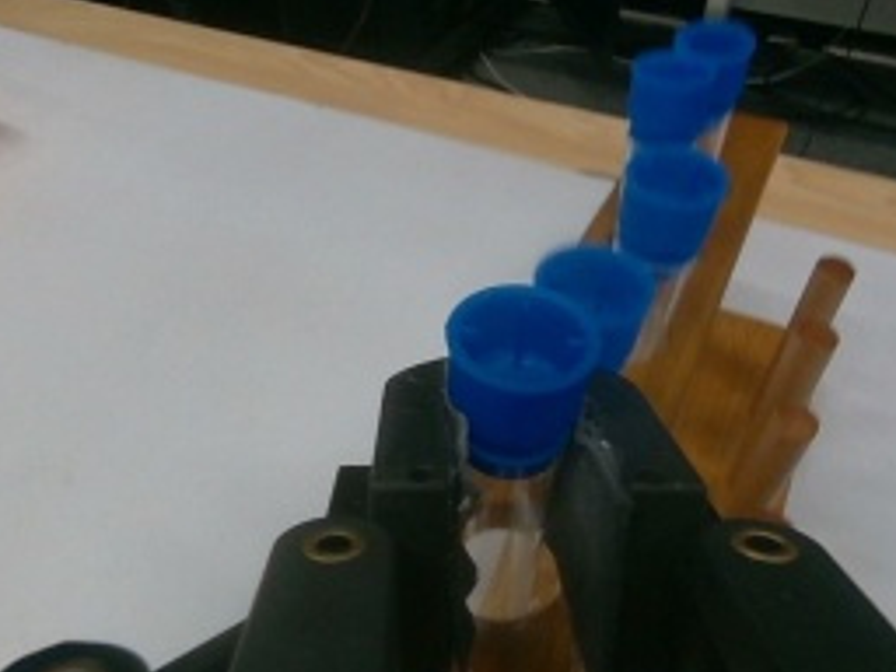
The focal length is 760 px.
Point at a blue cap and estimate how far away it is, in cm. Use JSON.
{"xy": [495, 327], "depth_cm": 8.1}
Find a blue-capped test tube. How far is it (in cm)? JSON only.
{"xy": [673, 190], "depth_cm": 12.4}
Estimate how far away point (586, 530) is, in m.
0.083
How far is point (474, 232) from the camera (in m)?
0.327
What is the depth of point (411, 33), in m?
1.581
